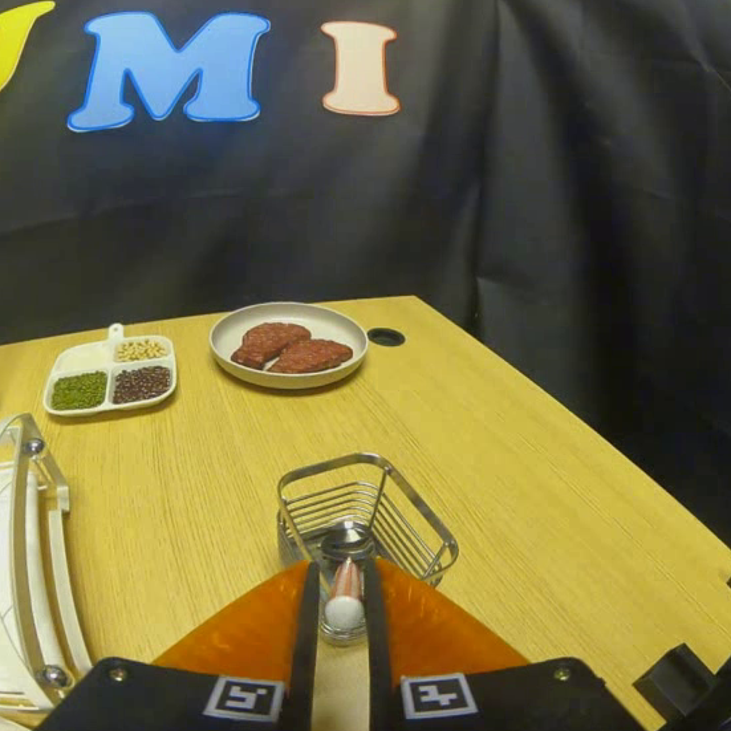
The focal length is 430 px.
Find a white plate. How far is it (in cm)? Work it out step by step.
Position in the image: (332, 328)
Opposite edges: (211, 345), (368, 345)
Apparent span = 368 - 211 = 157 px
Actual span: about 19.4 cm
Distance = focal length * actual span / apparent span = 430 * 19.4 / 157 = 53.1 cm
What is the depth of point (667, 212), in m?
0.566
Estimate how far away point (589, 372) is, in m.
0.829
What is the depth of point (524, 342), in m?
0.936
